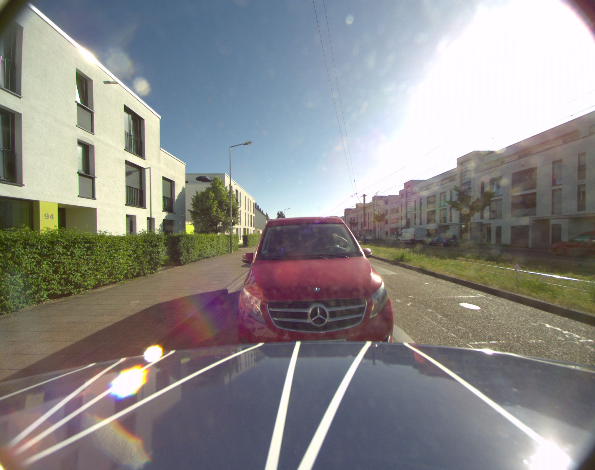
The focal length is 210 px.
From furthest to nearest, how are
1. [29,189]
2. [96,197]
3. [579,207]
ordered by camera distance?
[579,207] > [96,197] > [29,189]

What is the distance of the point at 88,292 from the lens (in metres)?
5.18

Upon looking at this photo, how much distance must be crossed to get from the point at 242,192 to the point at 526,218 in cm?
3640

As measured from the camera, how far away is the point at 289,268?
2921 mm

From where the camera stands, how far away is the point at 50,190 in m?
7.51

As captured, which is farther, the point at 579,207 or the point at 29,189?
the point at 579,207

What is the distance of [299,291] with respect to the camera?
7.71 ft

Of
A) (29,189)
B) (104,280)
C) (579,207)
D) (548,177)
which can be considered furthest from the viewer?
(548,177)

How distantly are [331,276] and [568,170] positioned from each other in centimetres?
3070

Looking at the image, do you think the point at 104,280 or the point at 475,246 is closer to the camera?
the point at 104,280

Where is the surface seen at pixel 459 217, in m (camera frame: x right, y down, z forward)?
(24.82, -3.10, 32.17)

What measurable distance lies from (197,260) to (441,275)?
441 inches

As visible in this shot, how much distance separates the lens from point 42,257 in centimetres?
428

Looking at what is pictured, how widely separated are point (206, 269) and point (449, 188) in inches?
1555

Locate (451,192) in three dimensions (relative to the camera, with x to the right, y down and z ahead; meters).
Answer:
(24.85, -7.26, 34.03)

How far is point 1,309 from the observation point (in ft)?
12.3

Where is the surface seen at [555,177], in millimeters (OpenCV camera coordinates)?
(25213, -5924, 20544)

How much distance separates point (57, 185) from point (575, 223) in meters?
36.9

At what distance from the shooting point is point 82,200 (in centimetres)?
871

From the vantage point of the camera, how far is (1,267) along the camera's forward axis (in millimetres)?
3663

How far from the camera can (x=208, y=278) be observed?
25.1ft

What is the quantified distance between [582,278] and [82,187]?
64.1 ft

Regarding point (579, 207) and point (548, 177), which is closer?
point (579, 207)
